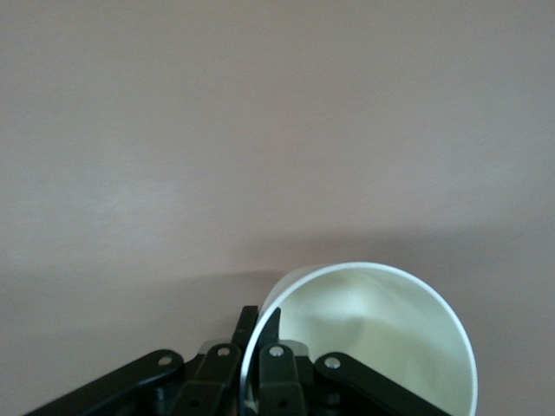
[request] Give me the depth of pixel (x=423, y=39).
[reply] approximately 24.6 centimeters
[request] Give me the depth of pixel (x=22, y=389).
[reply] approximately 21.4 centimeters
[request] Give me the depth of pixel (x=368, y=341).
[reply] approximately 17.7 centimeters
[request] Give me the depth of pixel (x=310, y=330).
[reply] approximately 18.8 centimeters
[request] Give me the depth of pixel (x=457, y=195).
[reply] approximately 24.1 centimeters
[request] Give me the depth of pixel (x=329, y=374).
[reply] approximately 10.4 centimeters
